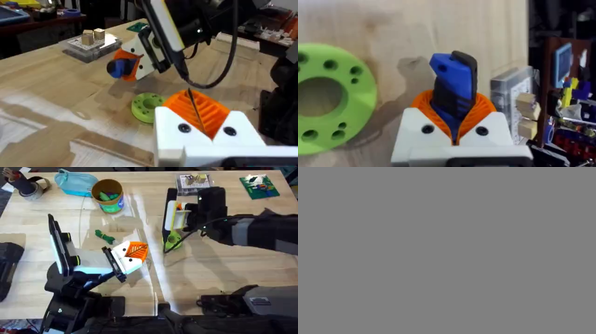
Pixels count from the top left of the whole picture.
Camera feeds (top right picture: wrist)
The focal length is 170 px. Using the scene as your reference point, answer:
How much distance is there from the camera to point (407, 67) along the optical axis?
20.7 centimetres

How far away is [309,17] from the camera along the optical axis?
0.446ft

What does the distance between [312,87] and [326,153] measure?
6.5 centimetres

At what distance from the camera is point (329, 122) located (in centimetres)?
13.6

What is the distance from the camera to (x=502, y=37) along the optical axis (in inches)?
14.15

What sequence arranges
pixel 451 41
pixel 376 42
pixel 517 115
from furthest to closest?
pixel 517 115 → pixel 451 41 → pixel 376 42

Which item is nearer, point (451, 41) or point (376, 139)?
point (376, 139)

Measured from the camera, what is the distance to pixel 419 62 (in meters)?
0.22

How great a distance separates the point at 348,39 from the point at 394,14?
0.181 feet

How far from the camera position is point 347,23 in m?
0.15

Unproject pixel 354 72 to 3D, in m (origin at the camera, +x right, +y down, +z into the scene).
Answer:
(-0.084, -0.008, 0.151)

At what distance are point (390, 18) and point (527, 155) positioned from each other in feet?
0.58

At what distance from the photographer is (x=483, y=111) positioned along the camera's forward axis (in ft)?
0.48

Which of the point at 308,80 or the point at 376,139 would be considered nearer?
the point at 308,80

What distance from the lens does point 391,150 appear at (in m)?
0.21

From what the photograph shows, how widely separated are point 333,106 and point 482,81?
24.7cm

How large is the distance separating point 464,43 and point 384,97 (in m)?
0.15

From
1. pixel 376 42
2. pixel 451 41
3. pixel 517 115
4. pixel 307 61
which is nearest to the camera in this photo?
pixel 307 61

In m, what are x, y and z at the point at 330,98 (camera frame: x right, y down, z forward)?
(-0.106, 0.016, 0.152)

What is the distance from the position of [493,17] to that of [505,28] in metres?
0.06

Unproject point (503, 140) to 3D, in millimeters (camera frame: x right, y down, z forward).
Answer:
(35, 39, 111)

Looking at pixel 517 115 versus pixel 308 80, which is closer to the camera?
pixel 308 80

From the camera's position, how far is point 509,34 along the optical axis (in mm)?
379
